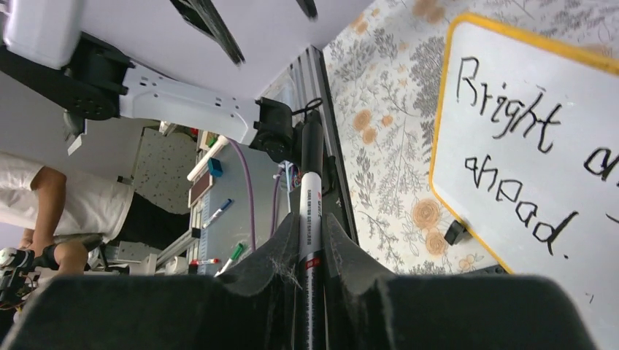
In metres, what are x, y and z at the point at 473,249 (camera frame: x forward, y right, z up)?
(0.358, 0.183, -0.080)

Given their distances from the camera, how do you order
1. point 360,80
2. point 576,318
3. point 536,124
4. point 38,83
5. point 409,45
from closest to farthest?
point 576,318
point 536,124
point 38,83
point 409,45
point 360,80

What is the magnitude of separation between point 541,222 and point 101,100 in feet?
1.647

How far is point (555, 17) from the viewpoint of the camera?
36.9cm

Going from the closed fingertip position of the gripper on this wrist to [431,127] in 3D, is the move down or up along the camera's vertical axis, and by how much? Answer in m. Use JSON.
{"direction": "up", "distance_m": 0.091}

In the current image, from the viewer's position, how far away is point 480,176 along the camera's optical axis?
0.959ft

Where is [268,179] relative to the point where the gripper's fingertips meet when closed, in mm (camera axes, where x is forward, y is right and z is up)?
(569, -100, 17)

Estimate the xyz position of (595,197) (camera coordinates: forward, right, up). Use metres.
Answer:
(0.197, 0.178, -0.012)

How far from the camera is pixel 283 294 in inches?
3.01

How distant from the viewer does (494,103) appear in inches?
9.70

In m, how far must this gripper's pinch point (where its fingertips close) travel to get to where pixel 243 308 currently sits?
0.103

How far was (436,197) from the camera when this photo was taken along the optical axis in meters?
0.385

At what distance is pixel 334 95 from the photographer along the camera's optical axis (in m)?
0.636

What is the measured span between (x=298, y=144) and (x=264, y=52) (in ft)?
1.086

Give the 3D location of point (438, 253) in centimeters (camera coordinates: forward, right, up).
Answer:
(38.5, 15.4, -9.2)

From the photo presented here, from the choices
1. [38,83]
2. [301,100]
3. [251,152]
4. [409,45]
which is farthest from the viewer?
[251,152]

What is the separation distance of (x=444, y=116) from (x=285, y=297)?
28.4cm

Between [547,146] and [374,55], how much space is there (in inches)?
16.86

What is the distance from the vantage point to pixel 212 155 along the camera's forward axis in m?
0.957

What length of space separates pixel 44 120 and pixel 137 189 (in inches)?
26.82

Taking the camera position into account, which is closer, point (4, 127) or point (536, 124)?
point (536, 124)

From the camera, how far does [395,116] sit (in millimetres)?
504

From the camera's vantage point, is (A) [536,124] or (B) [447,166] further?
(B) [447,166]

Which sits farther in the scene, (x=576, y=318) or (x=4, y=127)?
(x=4, y=127)

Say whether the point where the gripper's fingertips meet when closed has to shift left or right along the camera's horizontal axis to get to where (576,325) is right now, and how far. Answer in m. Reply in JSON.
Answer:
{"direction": "right", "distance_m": 0.026}

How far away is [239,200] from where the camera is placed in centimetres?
78.1

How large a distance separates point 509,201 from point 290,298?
0.825ft
